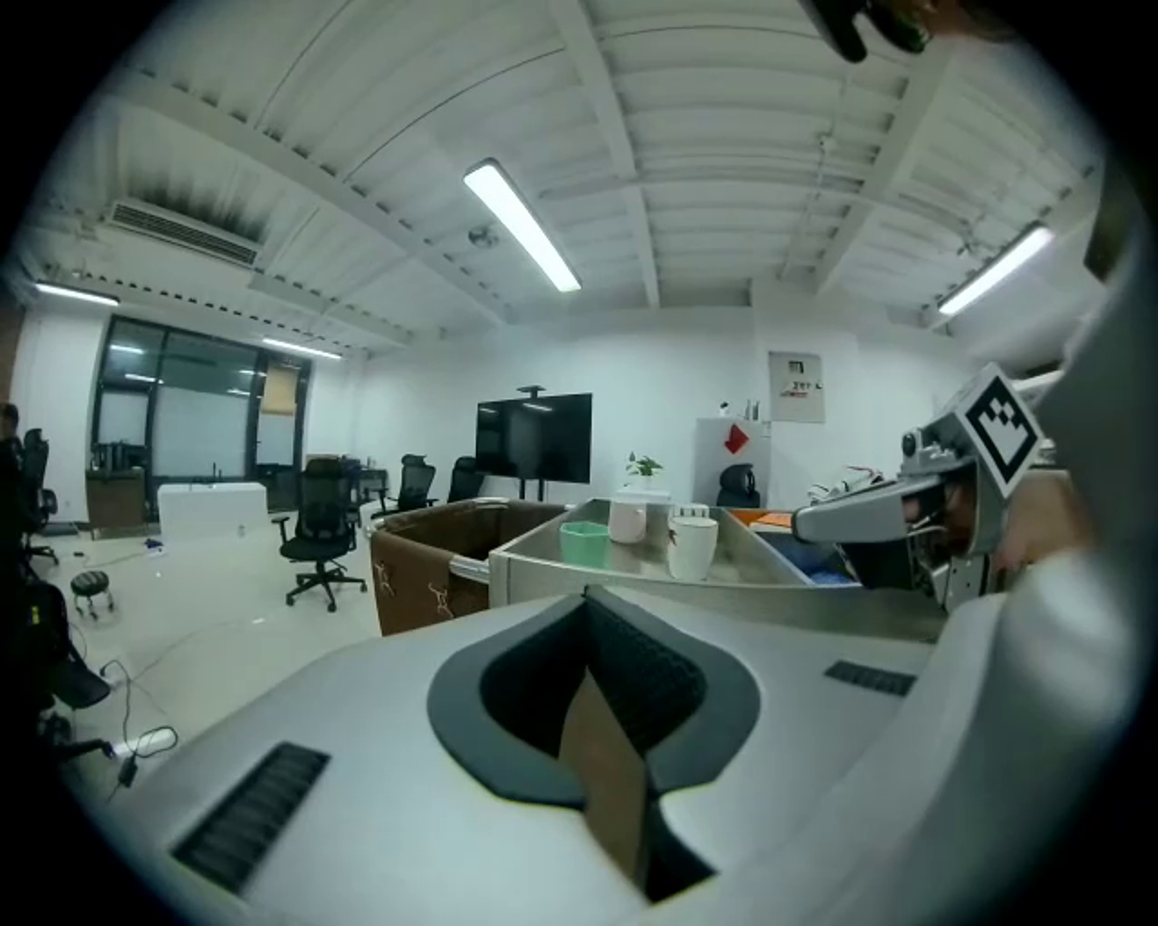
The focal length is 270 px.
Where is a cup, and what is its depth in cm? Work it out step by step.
Position in the image: (585, 541)
Edge pixels: (560, 544), (608, 544)
Apparent span = 608 − 560 = 48 px
Physical span ≈ 6.3 cm
Distance = focal length × physical span / apparent span = 270 × 6.3 / 48 = 35.4 cm
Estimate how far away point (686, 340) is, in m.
2.34
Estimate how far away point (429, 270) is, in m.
1.89
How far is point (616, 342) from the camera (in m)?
2.56
